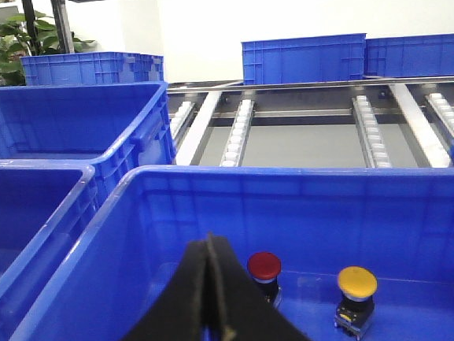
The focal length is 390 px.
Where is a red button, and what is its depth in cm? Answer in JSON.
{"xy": [263, 265], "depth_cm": 44.5}
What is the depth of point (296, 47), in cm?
142.6
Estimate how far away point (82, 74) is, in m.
1.603
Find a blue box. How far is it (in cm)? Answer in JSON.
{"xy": [326, 58], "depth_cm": 141.3}
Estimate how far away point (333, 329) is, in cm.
45.5
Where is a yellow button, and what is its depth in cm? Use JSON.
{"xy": [356, 280], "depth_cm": 41.0}
